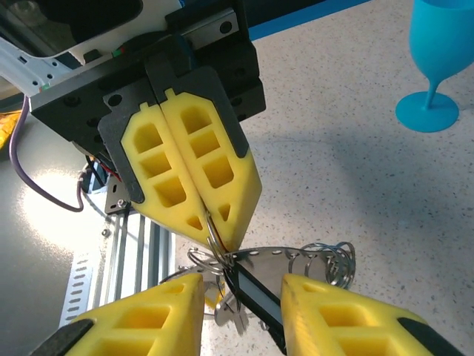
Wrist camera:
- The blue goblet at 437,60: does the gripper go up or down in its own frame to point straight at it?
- Up.
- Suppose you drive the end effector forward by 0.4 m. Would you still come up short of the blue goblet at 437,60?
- No.
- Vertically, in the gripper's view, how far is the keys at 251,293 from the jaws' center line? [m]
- Down by 0.010 m.
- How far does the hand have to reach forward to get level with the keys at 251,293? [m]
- 0.007 m.
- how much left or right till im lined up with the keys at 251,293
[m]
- Right by 0.003 m.
